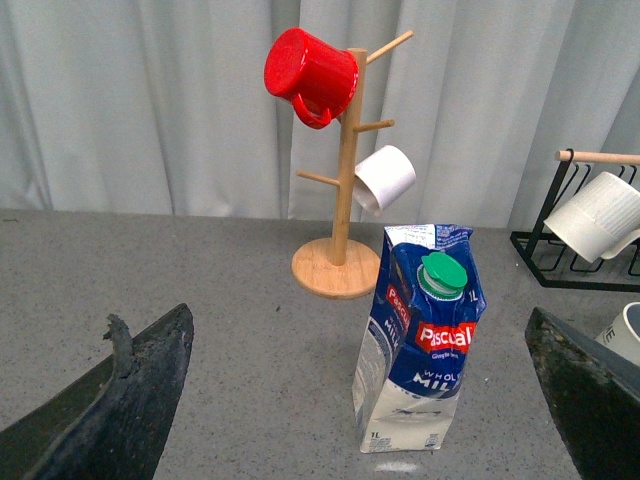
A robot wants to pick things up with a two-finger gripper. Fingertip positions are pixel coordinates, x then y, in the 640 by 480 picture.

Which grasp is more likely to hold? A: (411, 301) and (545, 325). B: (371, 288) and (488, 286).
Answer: B

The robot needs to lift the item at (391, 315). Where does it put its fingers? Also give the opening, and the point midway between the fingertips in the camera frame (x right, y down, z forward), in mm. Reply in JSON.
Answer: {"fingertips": [[368, 282], [491, 289]], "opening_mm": 89, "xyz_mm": [79, 28, 285]}

